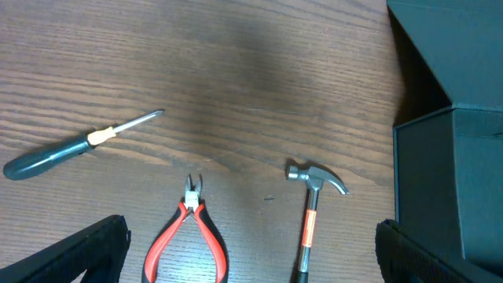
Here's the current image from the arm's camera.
In the camera's view, would moving the gripper a little to the left bring it sideways nearer to the dark-handled screwdriver located at (35, 162)?
a. no
b. yes
=> b
On the horizontal interval spanning the centers of the pliers located at (191, 205) and the hammer located at (313, 175), which end, left or right, is the hammer located at (313, 175) at?
a. right
b. left
=> a
If the image were flipped only top to bottom, which side of the dark-handled screwdriver located at (35, 162) would the hammer located at (313, 175) be on, right or left?
a. right
b. left
=> a
